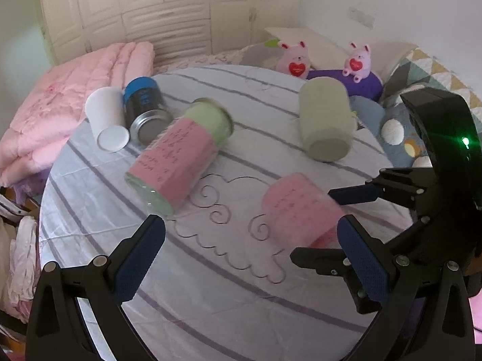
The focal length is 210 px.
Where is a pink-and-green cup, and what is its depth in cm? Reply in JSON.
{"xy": [179, 159], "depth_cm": 19.2}
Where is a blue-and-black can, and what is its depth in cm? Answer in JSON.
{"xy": [146, 108], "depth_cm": 23.7}
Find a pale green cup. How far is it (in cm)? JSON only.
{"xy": [325, 123], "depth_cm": 23.2}
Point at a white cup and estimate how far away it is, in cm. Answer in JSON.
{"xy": [107, 120], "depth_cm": 23.4}
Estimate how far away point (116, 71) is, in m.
0.87
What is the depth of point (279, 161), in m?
0.27
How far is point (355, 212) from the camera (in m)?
0.22
